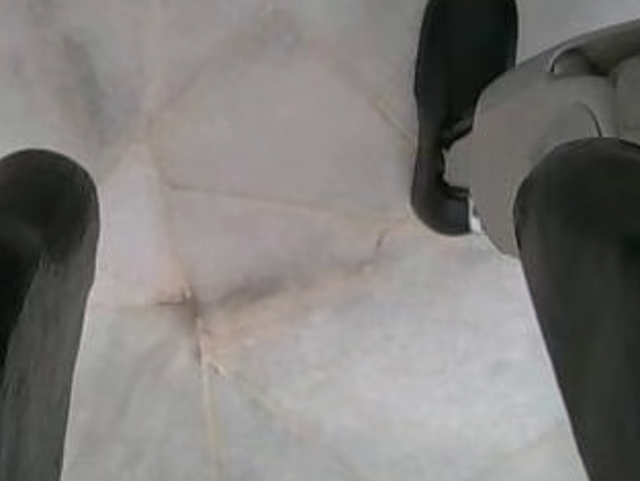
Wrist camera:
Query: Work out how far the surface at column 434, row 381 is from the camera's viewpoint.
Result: ~0.685 meters
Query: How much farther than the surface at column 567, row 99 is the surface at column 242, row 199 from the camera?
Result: ~0.309 meters
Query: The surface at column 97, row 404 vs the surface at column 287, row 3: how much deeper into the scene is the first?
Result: ~0.096 meters
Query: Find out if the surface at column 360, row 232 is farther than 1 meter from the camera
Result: no
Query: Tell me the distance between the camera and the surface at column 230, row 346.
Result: ~0.673 meters
